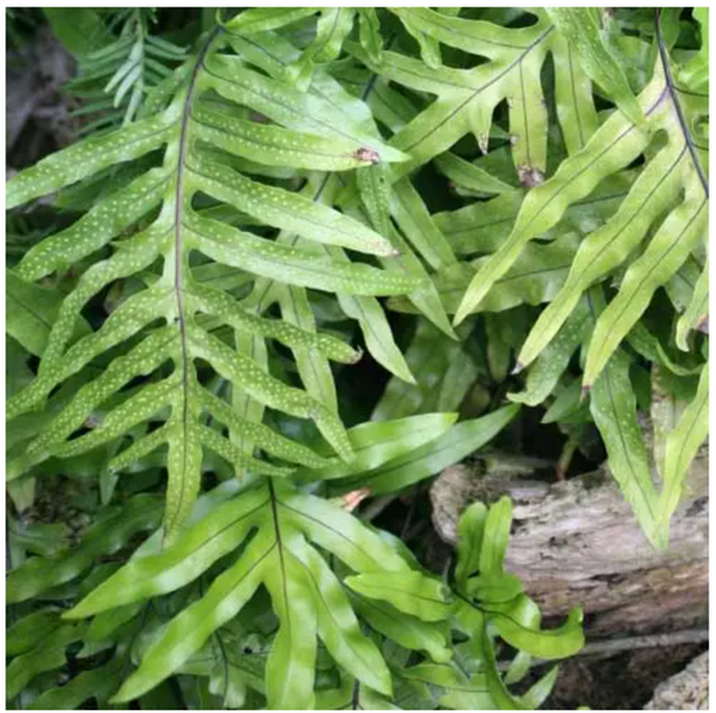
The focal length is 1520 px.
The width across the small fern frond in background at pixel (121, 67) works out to 3 inches.
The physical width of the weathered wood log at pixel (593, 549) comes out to 4 inches.
